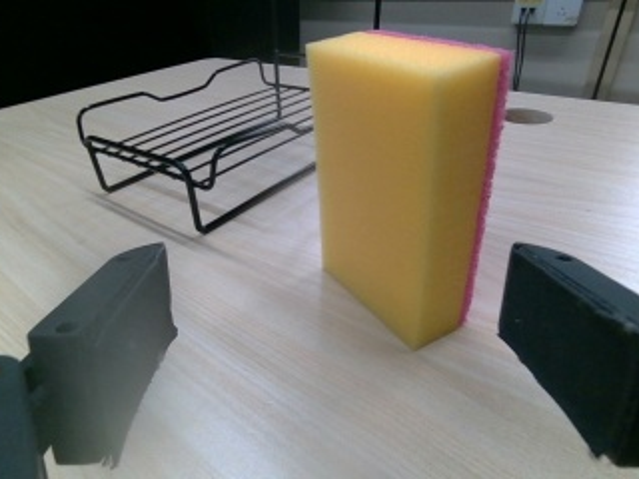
length the sponge near <408, 90> please
(Unit: mm) Tell me briefly.
It's 111 millimeters long.
Given the sponge near <408, 90> and the rack near <192, 146>, return the one closer to the camera. Tell me briefly.
The sponge is nearer the lens.
